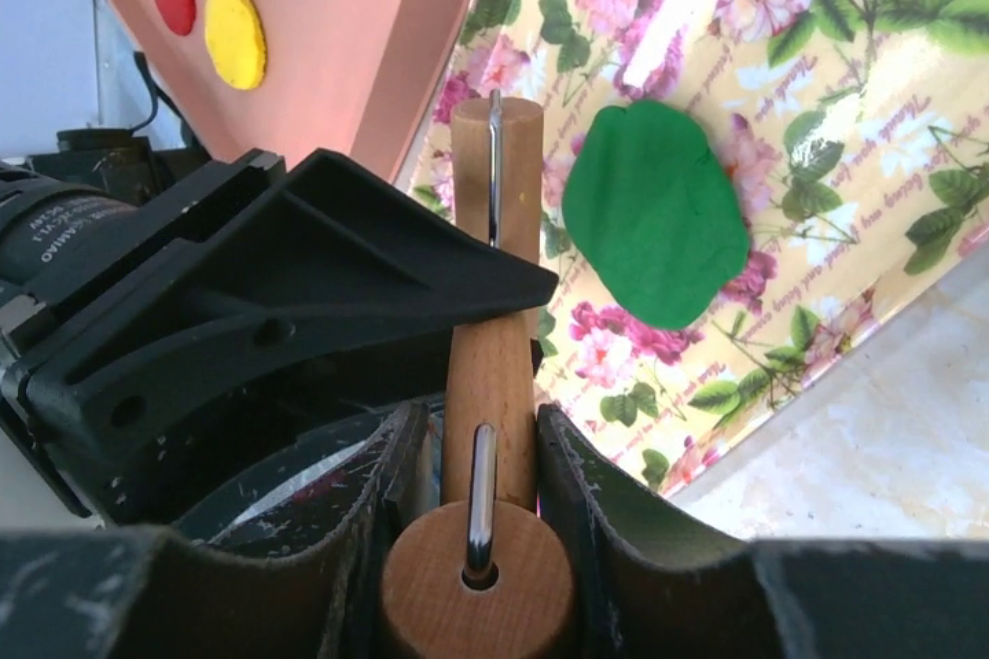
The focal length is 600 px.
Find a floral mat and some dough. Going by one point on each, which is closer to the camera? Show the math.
Floral mat: at (864, 165), depth ≈ 19.2 cm
Dough: at (655, 206), depth ≈ 24.0 cm
Depths: 19.2 < 24.0
Answer: floral mat
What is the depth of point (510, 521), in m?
0.078
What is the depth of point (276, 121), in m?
0.409
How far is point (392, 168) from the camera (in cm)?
35.7
